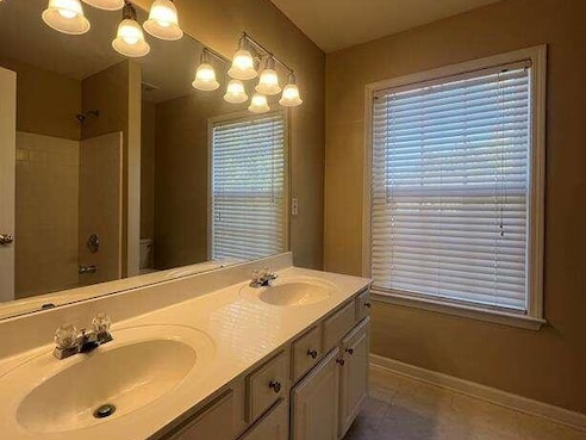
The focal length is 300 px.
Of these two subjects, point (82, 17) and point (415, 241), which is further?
point (415, 241)

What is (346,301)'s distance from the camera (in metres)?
1.39

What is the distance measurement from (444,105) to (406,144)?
32cm

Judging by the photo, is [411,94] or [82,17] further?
[411,94]

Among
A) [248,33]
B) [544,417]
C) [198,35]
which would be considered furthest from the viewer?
[544,417]

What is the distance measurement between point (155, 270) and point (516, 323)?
79.2 inches

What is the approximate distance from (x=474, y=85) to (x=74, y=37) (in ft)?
6.86

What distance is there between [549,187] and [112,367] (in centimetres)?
221

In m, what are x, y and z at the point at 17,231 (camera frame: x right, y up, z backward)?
(-0.78, -0.03, -0.78)

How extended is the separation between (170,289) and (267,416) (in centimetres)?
56

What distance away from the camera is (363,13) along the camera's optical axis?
1.94 m

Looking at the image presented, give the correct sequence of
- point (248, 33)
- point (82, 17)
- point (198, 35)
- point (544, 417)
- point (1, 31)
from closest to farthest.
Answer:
1. point (1, 31)
2. point (82, 17)
3. point (198, 35)
4. point (248, 33)
5. point (544, 417)

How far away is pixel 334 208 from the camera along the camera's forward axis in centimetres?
243

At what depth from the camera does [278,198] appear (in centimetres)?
190

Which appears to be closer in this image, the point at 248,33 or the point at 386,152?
the point at 248,33

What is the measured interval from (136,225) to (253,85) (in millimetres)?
1035

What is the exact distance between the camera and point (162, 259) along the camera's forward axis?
1217 mm

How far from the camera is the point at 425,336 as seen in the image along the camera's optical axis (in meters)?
2.20

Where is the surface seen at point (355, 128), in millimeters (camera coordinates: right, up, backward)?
(447, 693, -2313)

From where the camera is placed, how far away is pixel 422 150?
210 cm

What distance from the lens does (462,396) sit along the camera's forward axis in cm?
208

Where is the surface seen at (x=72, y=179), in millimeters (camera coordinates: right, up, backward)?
(-701, 129, -883)

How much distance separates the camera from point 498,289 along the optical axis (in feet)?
6.47
